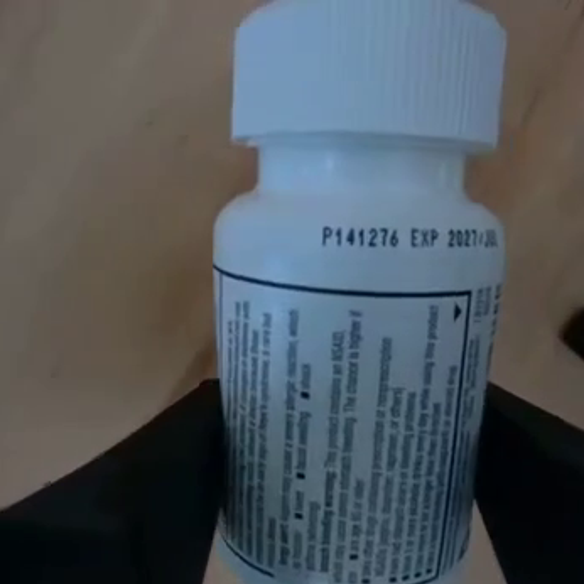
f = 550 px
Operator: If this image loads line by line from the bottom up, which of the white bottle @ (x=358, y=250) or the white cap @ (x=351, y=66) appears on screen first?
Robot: the white bottle
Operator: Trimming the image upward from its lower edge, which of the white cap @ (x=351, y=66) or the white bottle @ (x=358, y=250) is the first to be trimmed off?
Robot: the white bottle
